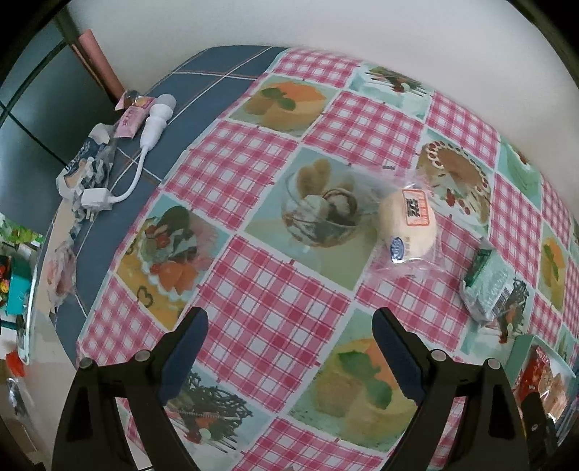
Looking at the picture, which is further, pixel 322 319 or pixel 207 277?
pixel 207 277

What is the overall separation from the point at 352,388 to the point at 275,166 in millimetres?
230

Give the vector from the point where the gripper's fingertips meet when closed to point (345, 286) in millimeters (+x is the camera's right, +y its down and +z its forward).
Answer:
(49, -3, 55)

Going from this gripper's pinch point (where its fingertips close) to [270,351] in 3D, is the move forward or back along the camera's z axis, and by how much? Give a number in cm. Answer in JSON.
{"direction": "forward", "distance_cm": 4.5}

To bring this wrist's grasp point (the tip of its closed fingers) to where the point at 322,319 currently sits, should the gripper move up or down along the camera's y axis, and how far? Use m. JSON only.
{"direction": "down", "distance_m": 0.024}

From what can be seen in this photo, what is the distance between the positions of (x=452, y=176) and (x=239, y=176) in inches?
9.82

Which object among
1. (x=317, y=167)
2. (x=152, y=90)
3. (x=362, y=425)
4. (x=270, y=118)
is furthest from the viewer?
(x=152, y=90)

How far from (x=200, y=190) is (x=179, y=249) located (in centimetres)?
7.0

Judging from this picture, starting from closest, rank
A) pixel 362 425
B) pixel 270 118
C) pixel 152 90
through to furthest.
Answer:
1. pixel 362 425
2. pixel 270 118
3. pixel 152 90

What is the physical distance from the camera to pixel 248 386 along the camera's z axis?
0.167m

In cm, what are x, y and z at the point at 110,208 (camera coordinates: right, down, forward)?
(-25.6, -5.8, 24.0)

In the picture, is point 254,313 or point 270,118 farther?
point 270,118

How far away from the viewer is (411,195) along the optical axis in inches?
6.00

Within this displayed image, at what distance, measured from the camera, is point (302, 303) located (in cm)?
18.4

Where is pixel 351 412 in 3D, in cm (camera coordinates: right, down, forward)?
(5.6, 14.3, 15.1)

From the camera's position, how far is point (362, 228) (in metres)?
0.198

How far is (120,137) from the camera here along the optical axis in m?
0.290

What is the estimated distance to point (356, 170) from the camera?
215 mm

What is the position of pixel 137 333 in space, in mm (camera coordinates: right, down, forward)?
(-165, 92, 189)

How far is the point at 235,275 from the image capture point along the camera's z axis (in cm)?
19.8

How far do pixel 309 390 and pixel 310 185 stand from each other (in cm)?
19.2

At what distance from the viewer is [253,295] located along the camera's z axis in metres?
0.191

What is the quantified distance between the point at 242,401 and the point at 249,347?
0.180ft

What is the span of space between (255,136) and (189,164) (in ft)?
0.291

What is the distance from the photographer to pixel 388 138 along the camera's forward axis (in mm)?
223

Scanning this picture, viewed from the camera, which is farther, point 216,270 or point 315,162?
point 315,162

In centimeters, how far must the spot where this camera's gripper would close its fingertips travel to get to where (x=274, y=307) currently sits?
5.9
